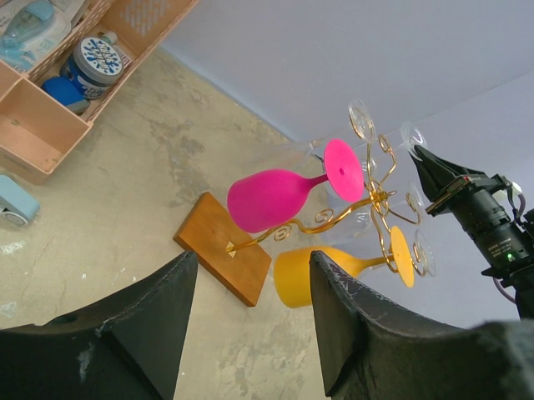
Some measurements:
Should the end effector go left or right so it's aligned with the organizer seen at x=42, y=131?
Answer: Left.
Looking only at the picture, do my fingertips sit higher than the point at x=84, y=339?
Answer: Yes.
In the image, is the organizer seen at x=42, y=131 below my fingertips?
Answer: No.
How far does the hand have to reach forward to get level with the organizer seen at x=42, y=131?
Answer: Around 274mm.
